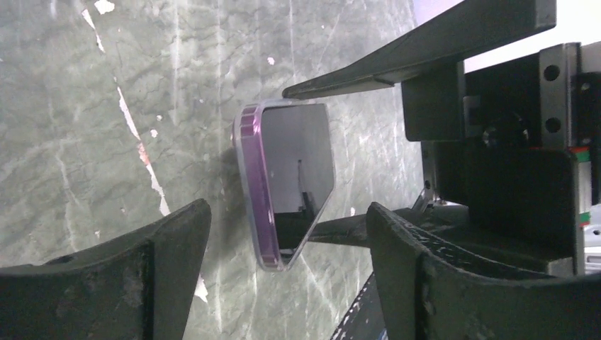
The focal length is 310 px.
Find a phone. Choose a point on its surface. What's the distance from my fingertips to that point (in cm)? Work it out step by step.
Where the fingertips would meet: at (287, 207), depth ≈ 14.9 cm
Phone: at (281, 134), depth ≈ 15.6 cm
Ahead = object depth − fingertip depth = 15.6 − 14.9 = 0.7 cm
Right of the fingertips ≈ -0.3 cm
Down from the fingertips ≈ -3.7 cm
Straight-line distance = √(ahead² + right² + down²) = √(0.7² + (-0.3)² + (-3.7)²) = 3.8 cm
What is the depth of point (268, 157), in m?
0.14
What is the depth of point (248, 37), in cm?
21.0
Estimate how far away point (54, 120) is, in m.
0.12
